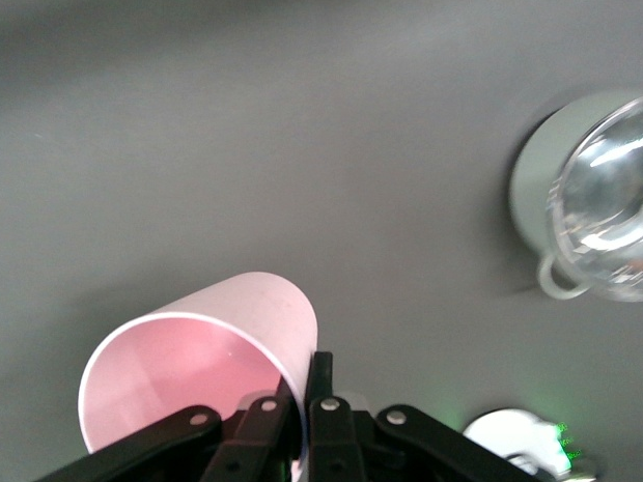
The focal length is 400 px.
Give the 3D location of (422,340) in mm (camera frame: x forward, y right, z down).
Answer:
(673, 170, 168)

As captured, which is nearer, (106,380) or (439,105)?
(106,380)

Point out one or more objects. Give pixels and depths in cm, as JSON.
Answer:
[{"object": "cup", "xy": [189, 352], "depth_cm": 21.2}]

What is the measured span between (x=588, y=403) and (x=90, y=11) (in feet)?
3.27

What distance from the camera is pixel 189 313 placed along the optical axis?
150mm

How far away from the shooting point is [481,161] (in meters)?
0.57

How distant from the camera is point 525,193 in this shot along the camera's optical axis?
52.7 centimetres

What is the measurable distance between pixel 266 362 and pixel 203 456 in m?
0.11

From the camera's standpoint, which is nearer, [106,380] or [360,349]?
[106,380]

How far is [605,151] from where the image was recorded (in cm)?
51.8

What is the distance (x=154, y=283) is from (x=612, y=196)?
0.69 m

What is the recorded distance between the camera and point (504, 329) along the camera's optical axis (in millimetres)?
660

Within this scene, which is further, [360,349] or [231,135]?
[360,349]

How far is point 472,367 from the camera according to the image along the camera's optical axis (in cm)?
68.6

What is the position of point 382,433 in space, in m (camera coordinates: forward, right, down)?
(0.108, 0.016, 0.052)

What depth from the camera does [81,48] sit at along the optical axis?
0.55m

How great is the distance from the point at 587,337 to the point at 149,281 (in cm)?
73.0

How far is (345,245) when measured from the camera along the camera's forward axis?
624 millimetres
